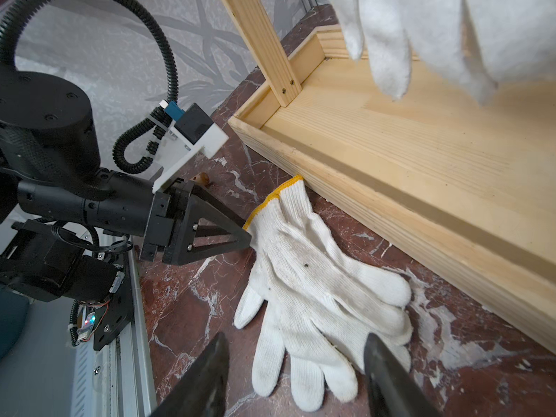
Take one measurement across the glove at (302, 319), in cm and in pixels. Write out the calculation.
Real size ≈ 13.8 cm
Endpoints: (252, 370), (359, 262)
Size in pixels = √((359 − 252)² + (370 − 262)²) = 152 px
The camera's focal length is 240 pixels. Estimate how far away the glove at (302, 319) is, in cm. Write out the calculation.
Distance = focal length × real size / size in pixels = 240 × 13.8 / 152 = 21.8 cm
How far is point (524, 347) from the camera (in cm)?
15.2
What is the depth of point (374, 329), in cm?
18.6
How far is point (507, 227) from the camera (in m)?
0.18
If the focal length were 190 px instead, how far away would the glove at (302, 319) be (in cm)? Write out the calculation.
Distance = focal length × real size / size in pixels = 190 × 13.8 / 152 = 17.2 cm
